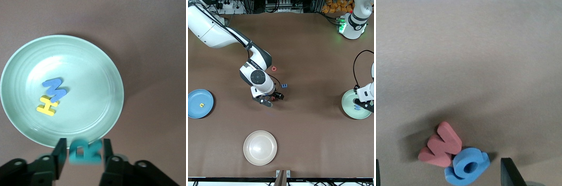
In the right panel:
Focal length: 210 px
Should the jaws be shifted right to match up with the blue lowercase letter at pixel <466, 168>?
Yep.

